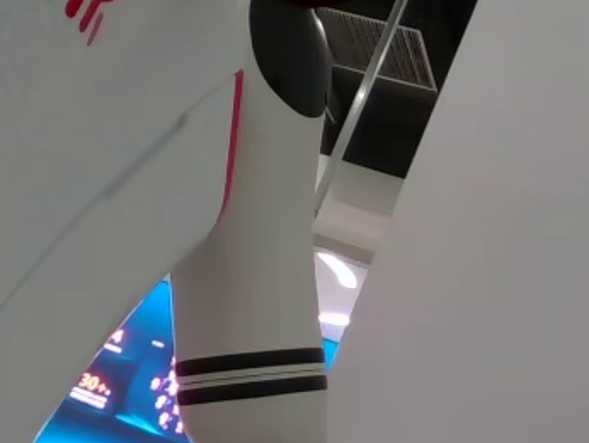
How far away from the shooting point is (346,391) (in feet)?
2.857

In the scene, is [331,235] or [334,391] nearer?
[334,391]

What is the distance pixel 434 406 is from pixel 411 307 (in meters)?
0.088

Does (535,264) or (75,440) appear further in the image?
(75,440)

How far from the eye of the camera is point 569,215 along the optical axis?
2.873ft

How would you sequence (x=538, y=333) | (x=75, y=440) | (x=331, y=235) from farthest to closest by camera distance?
(x=75, y=440)
(x=331, y=235)
(x=538, y=333)

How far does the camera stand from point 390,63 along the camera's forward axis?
377.2 cm

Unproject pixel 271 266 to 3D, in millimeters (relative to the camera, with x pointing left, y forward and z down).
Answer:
(11, 492, 21)

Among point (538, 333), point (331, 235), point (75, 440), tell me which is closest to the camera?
point (538, 333)

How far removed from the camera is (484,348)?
0.853 metres

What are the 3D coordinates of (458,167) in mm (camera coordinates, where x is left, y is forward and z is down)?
(-148, 918, -48)

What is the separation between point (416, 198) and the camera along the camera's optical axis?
3.013ft

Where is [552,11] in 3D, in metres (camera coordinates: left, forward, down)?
(-0.241, 0.948, -0.197)

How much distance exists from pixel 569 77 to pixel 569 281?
0.194m

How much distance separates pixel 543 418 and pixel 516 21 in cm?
37.2

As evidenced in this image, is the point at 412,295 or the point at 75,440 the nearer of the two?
the point at 412,295

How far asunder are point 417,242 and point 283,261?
423 millimetres

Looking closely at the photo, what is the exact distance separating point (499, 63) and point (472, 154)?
94 millimetres

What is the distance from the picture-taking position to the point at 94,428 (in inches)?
210.49

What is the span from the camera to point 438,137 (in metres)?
0.935

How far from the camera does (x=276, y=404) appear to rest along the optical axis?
1.599ft

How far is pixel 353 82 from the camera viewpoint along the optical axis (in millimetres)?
4088

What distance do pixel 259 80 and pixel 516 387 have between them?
0.470 metres
